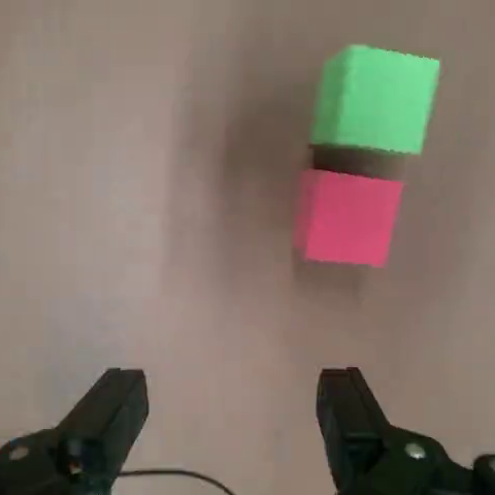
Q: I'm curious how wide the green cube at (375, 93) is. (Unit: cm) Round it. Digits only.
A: 8
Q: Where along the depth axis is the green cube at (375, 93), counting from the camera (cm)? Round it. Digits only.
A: 26
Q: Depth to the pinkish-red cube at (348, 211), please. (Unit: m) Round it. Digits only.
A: 0.28
